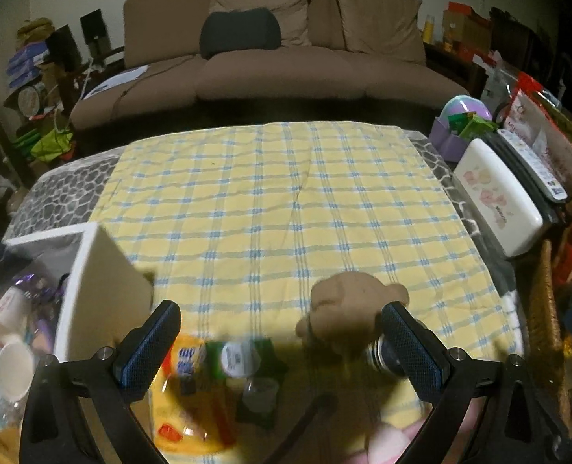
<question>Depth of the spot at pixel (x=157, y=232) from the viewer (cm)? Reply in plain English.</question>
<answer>Maybe 25.4 cm.</answer>
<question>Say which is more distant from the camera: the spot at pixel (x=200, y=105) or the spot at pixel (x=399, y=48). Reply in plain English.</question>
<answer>The spot at pixel (x=399, y=48) is further.</answer>
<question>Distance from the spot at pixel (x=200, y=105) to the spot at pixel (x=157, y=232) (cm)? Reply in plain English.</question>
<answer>I get 69.4 cm.</answer>
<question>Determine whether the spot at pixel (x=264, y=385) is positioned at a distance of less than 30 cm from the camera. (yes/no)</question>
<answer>Yes</answer>
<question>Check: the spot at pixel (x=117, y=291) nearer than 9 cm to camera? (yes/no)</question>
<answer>No</answer>
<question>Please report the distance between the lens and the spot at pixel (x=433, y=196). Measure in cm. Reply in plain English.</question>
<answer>Depth: 30.5 cm.</answer>
